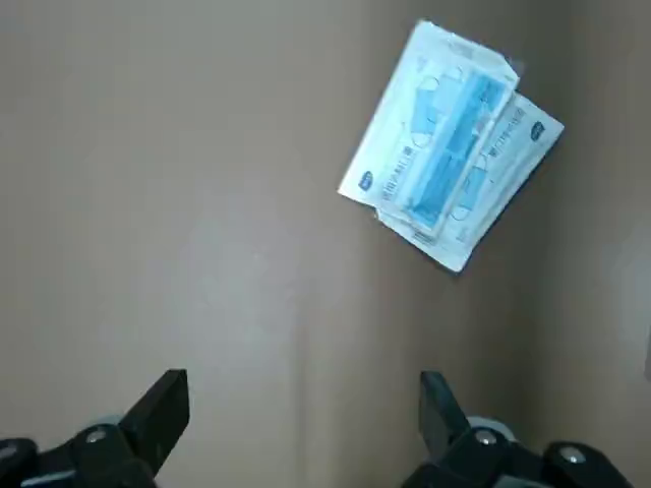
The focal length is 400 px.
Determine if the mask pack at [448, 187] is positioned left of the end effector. No
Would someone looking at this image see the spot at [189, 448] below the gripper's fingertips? Yes
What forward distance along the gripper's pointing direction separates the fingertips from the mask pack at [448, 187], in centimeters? Roughly 38.5 cm
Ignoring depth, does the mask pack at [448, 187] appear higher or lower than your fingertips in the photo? Higher
